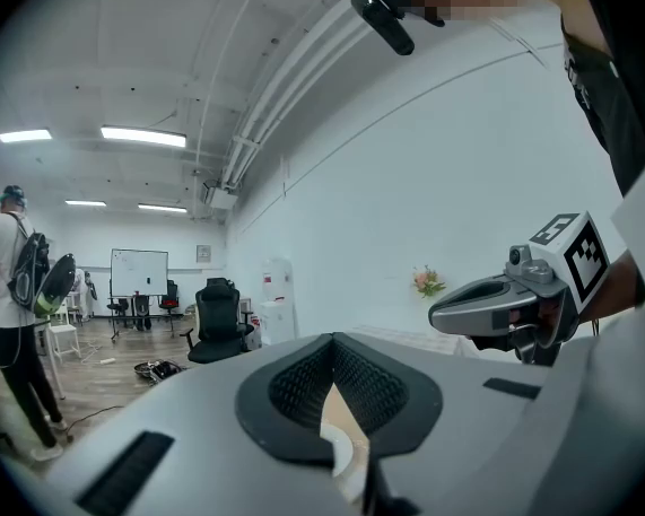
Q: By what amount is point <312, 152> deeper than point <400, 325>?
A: Looks like 0.72 metres.
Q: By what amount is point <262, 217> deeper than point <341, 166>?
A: Looks like 1.32 metres.
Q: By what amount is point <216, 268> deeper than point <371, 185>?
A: Looks like 3.90 metres.
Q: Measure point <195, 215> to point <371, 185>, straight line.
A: I'd say 5.48 metres.
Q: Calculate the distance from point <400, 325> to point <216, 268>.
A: About 5.59 metres.
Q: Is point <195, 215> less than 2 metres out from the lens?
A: nope
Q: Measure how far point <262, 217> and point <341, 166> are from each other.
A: 1.73 metres
